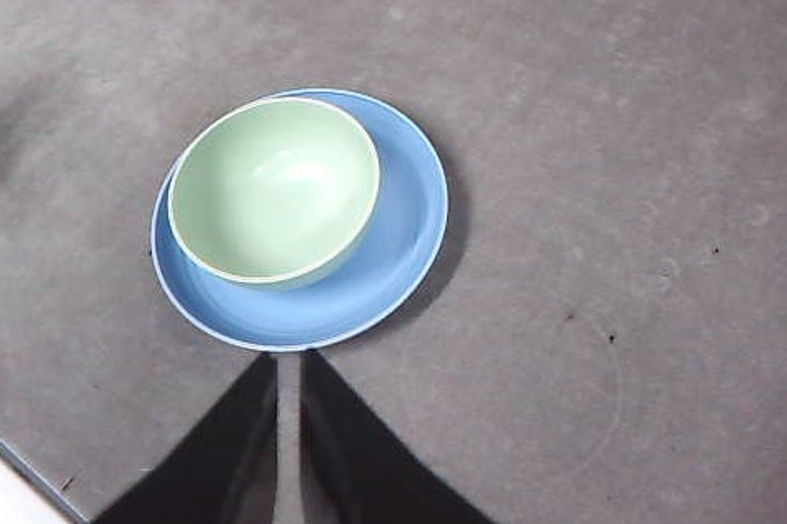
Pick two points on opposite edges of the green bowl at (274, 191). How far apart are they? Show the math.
Physical span ~ 12.6 cm
Edge pixels: (243, 283), (304, 99)
Span in the image = sqrt((304 - 243)**2 + (283 - 99)**2) = 194 px
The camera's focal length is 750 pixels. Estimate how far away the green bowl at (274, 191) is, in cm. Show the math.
Distance from the camera = focal length * physical span / span in the image = 750 * 12.6 / 194 = 48.7 cm
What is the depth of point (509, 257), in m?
0.467
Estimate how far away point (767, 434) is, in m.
0.384
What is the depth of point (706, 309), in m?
0.423
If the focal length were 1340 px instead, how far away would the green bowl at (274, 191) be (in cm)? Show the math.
Distance from the camera = focal length * physical span / span in the image = 1340 * 12.6 / 194 = 87.0 cm
